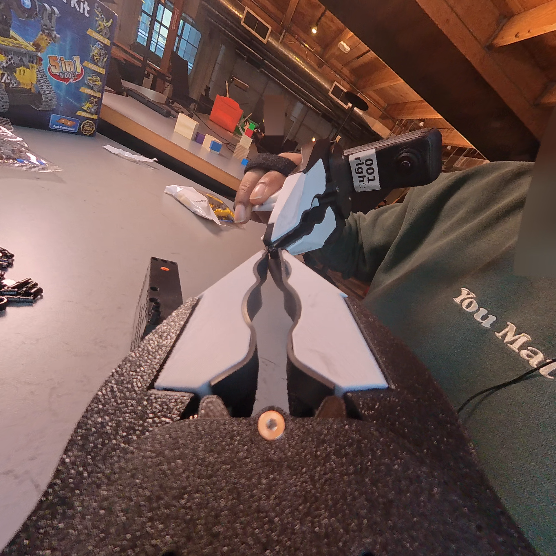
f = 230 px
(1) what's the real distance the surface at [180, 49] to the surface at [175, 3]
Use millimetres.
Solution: 609mm
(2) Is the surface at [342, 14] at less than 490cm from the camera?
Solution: Yes
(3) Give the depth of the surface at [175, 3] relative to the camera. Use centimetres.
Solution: 417.7cm
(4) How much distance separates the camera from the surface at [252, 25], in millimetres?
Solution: 4724mm
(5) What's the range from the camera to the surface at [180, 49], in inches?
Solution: 183.9in
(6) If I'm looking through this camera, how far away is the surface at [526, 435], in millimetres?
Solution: 165mm
